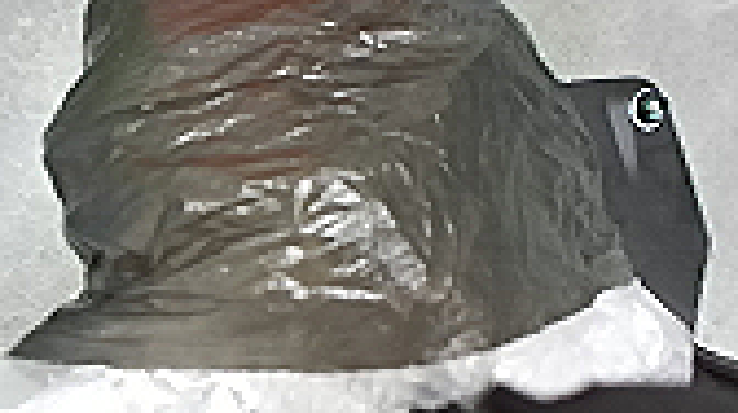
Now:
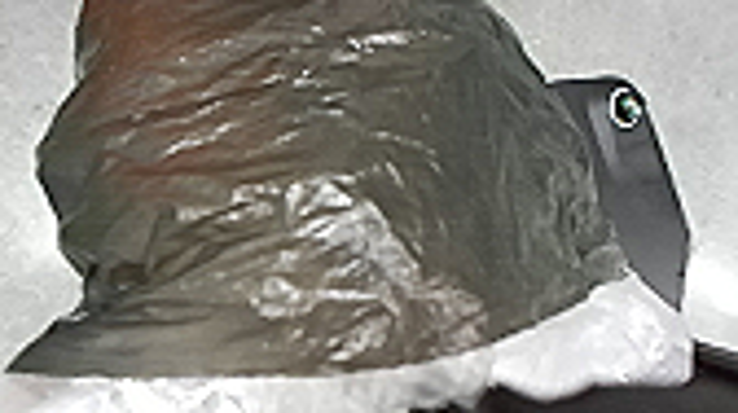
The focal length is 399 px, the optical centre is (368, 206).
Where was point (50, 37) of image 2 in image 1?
out of view
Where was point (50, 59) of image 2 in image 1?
out of view
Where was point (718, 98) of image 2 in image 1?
out of view
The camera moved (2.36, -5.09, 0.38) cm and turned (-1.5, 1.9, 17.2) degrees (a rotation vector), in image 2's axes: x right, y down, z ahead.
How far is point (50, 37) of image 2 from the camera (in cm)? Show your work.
Match in image 1: out of view, so can't triangulate
Estimated depth ≈ 65.8 cm
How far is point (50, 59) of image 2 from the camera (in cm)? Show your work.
Match in image 1: out of view, so can't triangulate
Estimated depth ≈ 65.6 cm
